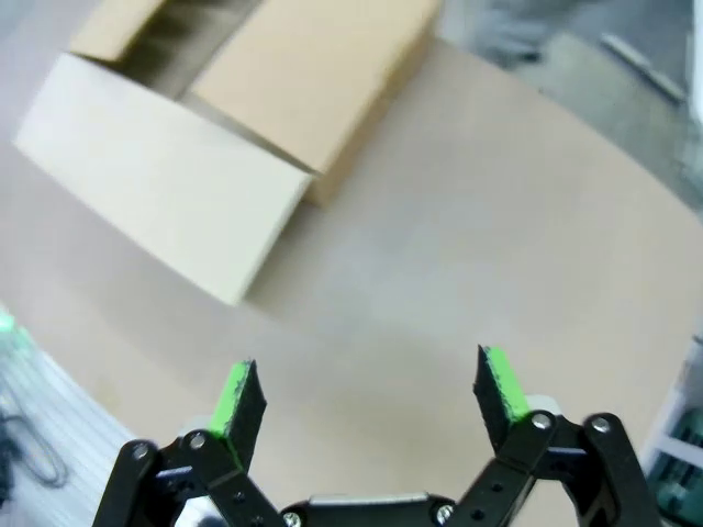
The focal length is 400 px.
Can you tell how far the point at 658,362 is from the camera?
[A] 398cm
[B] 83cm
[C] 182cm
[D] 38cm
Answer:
D
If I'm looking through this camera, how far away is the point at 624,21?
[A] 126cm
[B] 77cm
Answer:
A
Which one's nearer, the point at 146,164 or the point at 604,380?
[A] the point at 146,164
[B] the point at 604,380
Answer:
A
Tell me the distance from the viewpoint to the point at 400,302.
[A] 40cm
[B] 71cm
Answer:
A
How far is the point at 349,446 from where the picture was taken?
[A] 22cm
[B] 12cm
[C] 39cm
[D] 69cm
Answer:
C
